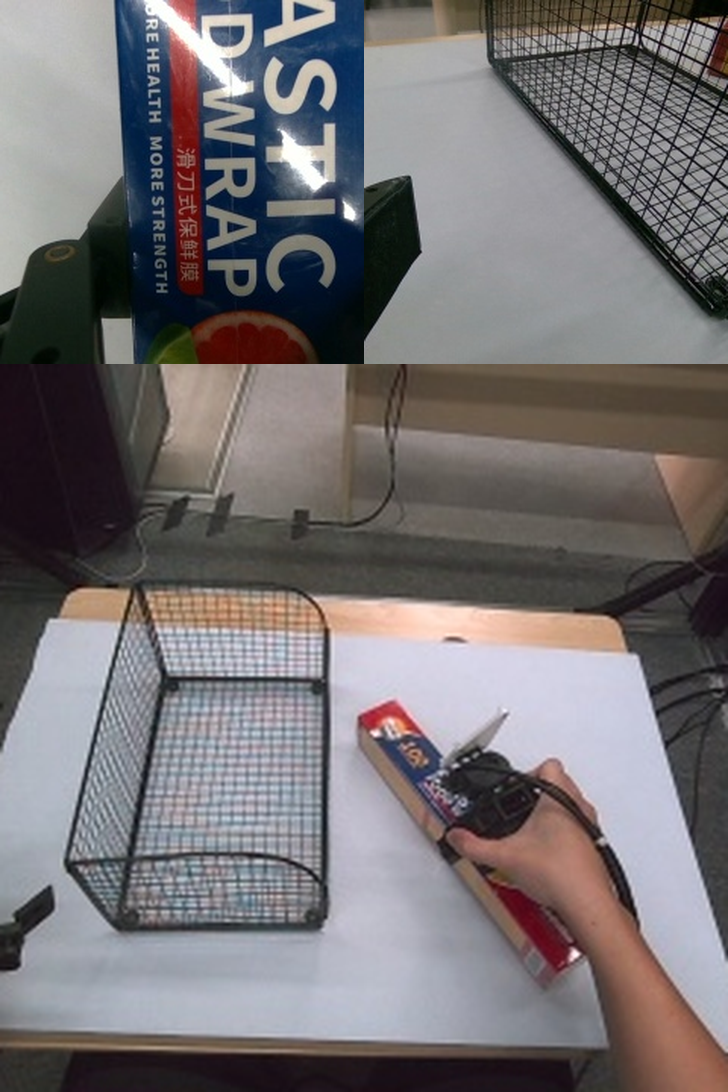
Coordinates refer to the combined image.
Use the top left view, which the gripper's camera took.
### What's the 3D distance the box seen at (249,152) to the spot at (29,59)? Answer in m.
Around 0.102 metres.

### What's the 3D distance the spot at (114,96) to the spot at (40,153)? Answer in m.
Around 0.037 metres.

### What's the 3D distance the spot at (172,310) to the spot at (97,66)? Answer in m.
Around 0.094 metres.

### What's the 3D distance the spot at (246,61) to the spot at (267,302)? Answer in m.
Around 0.051 metres.

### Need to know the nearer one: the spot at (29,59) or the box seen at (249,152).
The box seen at (249,152).

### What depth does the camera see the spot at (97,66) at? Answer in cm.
Around 12.7 centimetres.

